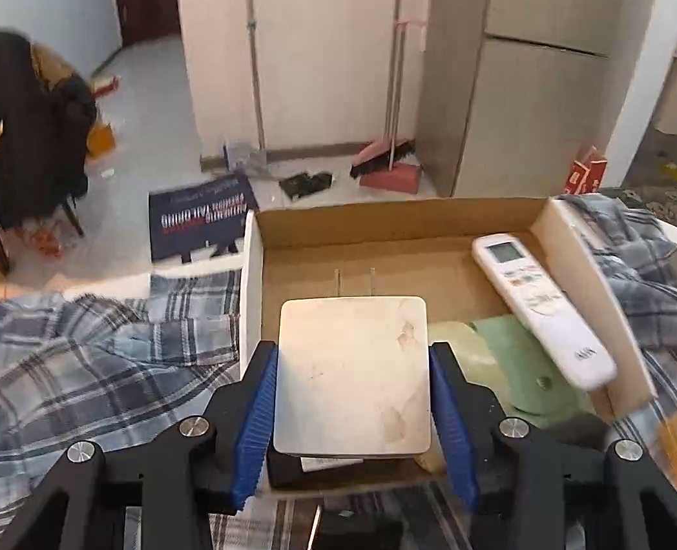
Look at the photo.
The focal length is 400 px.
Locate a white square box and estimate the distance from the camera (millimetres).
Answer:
<353, 375>, 112 millimeters
